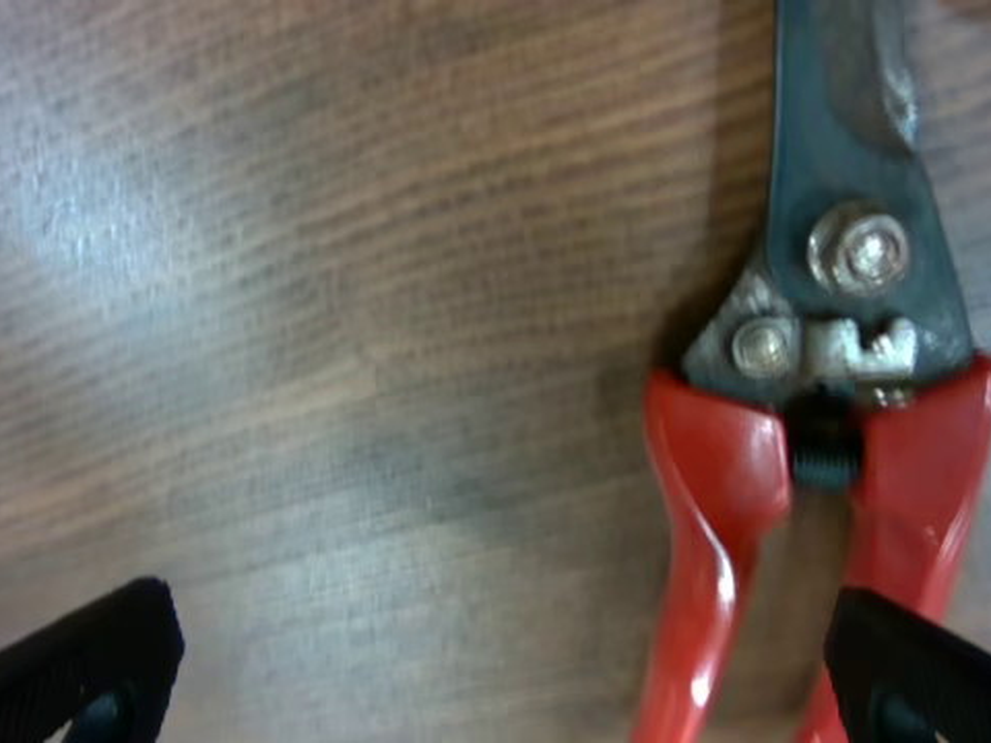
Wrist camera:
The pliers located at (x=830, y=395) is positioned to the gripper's right.
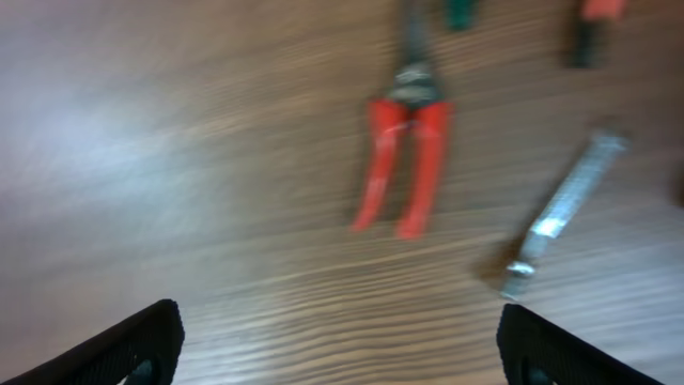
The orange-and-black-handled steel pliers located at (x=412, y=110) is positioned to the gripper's right.
